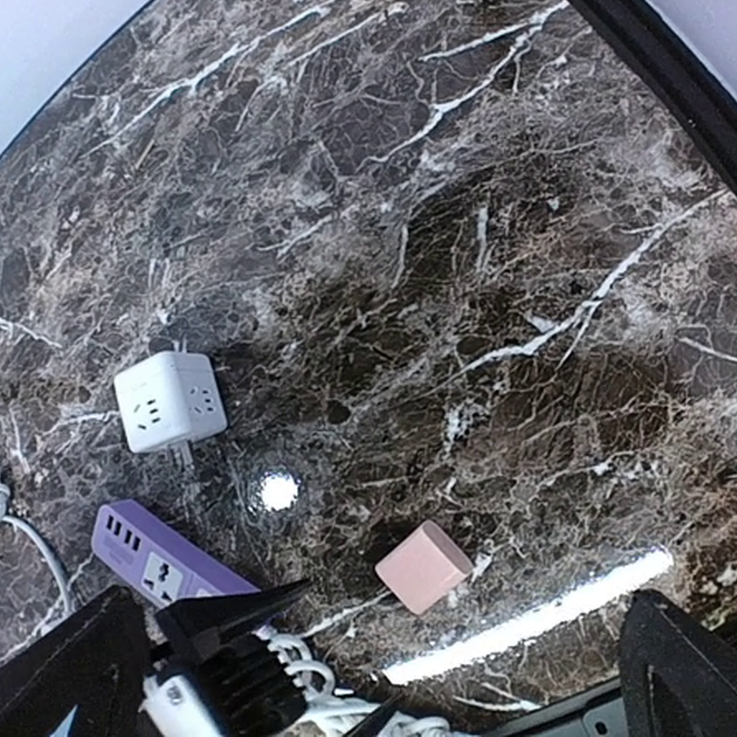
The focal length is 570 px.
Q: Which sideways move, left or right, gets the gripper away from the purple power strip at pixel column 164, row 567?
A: right
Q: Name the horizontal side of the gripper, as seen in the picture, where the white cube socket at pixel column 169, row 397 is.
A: left
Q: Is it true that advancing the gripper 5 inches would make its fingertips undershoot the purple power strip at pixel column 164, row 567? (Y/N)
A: Y
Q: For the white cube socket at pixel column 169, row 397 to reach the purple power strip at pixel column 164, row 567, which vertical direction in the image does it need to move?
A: down
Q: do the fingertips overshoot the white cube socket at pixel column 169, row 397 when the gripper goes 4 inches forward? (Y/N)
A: N
